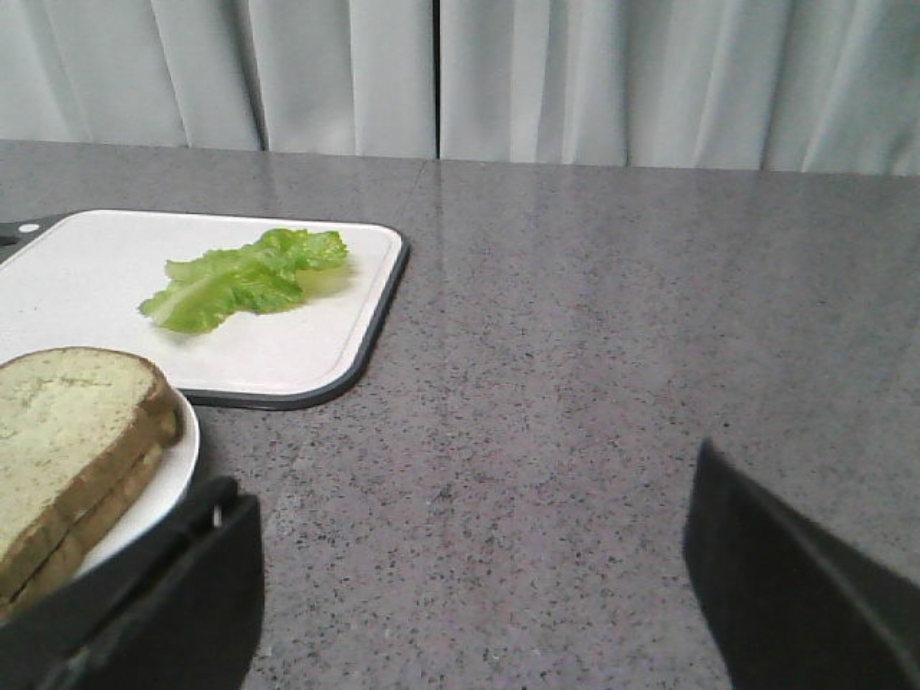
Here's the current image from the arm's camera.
### Sideways, where's the lettuce near column 243, row 279 compared to the fingertips?
1) left: 157 mm 2) right: 157 mm
1)

### In the direction the gripper is pointing, how far off is the lettuce near column 243, row 279?
1) 386 mm 2) 183 mm 3) 41 mm 4) 86 mm
1)

